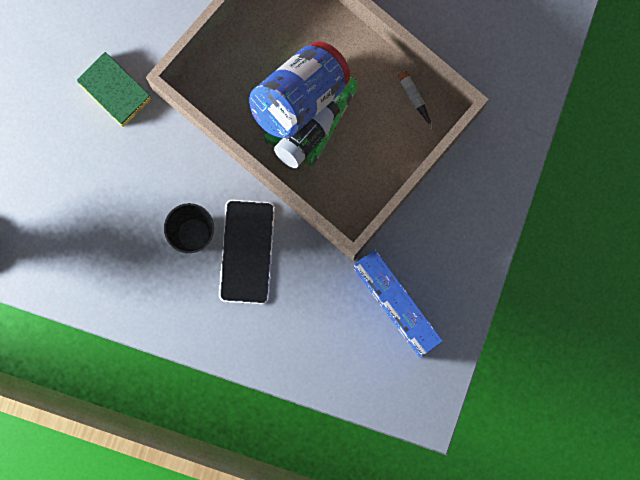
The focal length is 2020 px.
So how far away from us is the spot at pixel 231,287 in this picture? A rough figure will do. -> 3.0 meters
how far is the sponge at 114,89 from the phone at 247,252 in real life
A rough figure will do. -> 0.3 meters
More than 1.4 meters between the camera and the jar at 299,89? (Y/N) -> Y
depth of the phone at 247,252
A rough figure will do. -> 3.0 meters
Give the depth of the sponge at 114,89 relative to the camera. A rough figure will do. -> 3.0 meters
From the camera's point of view, is the box at 397,303 more than 4 meters away? (Y/N) -> N
What is the Euclidean distance between the box at 397,303 and the jar at 299,89? A rough figure will do. -> 0.3 meters
Can you tell how far the spot at pixel 251,221 is from the camera? A rough figure will do. -> 3.0 meters
